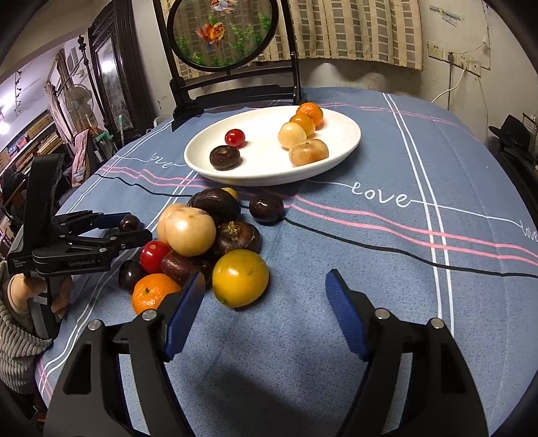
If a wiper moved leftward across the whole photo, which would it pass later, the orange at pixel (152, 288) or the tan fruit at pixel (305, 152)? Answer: the orange
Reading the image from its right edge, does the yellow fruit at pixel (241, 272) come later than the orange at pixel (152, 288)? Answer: no
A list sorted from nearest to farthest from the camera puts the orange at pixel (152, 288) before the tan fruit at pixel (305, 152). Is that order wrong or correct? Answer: correct
